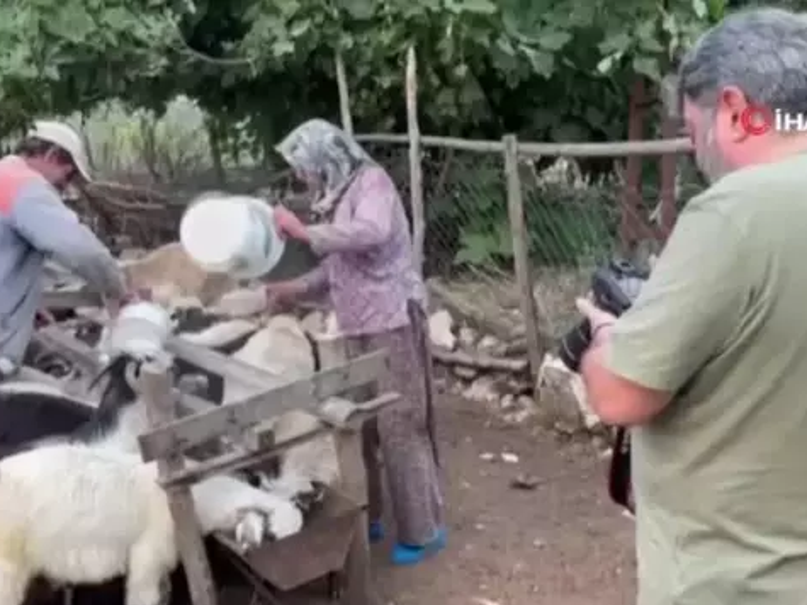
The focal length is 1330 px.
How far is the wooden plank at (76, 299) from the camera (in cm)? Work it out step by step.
Opposite edges: (41, 300), (101, 297)
Actual size ≈ 27.2 cm
Size in the image = √((101 - 41)² + (300 - 297)²) = 60 px
Depth = focal length · actual size / size in the image = 1330 · 27.2 / 60 = 602.9 cm
